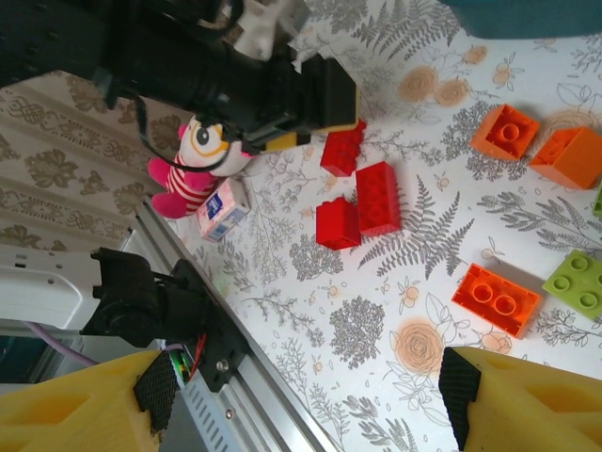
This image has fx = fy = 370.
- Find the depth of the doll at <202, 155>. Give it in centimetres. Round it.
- about 46 cm
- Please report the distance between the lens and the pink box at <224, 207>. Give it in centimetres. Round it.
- about 47 cm
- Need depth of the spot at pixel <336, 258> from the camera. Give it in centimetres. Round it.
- about 37 cm
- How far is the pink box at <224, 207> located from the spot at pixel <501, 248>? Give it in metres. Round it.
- about 0.32 m
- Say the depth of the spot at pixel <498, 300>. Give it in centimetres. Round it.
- about 25 cm
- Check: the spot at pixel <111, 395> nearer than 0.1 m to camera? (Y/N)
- Y
